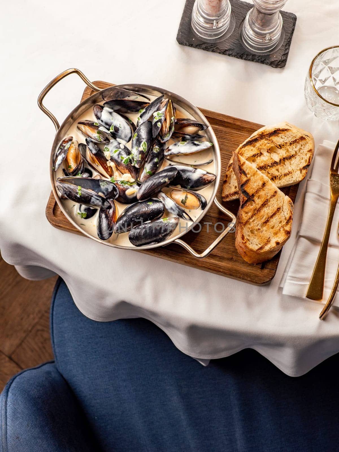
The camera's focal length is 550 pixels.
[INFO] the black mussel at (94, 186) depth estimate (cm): 64
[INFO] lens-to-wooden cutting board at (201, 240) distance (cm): 69
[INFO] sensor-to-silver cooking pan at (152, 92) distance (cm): 68
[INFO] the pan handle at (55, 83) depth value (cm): 66
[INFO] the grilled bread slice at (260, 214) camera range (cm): 66
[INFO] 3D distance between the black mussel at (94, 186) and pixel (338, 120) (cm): 32
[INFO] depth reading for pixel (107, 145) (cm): 67
